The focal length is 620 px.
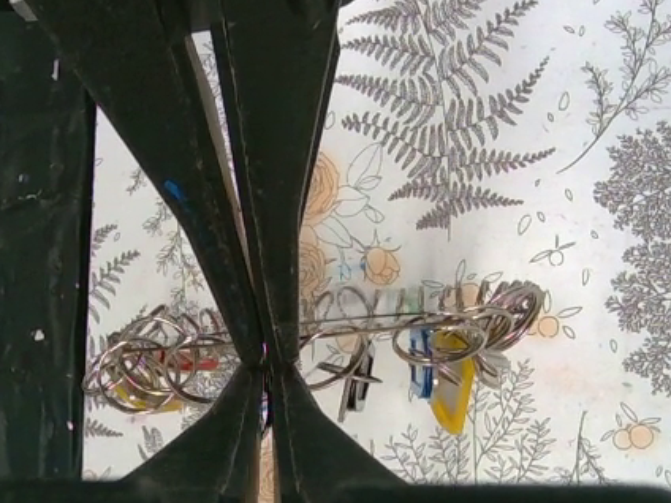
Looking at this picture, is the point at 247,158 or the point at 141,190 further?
the point at 141,190

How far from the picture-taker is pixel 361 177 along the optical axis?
31.0 centimetres

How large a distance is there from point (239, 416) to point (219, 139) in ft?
0.156

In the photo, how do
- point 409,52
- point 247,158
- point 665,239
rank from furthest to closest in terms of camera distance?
point 409,52
point 665,239
point 247,158

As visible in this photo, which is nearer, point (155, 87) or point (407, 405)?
point (155, 87)

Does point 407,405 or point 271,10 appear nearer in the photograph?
point 271,10

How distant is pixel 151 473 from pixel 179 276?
0.806 feet

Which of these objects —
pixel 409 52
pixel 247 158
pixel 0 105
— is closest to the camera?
pixel 247 158

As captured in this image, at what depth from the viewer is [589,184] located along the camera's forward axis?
0.297m

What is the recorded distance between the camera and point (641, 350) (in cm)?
28.5

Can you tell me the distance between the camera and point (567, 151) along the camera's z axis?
0.985 ft

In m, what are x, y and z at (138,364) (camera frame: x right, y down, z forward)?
(-0.101, 0.058, 0.307)

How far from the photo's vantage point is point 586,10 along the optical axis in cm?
30.7

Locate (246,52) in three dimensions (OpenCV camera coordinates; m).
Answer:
(-0.013, -0.029, 0.092)

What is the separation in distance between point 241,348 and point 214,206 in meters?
0.037

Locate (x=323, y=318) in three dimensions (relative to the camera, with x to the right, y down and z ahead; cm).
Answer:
(-0.6, 3.3, 30.4)

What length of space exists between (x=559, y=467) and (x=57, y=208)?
28.5cm

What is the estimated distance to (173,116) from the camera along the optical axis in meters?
0.096

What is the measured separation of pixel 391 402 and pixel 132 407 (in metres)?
0.133

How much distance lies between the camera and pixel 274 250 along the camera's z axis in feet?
0.378

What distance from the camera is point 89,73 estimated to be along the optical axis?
3.50 inches

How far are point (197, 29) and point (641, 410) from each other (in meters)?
0.265

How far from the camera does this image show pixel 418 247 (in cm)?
30.3
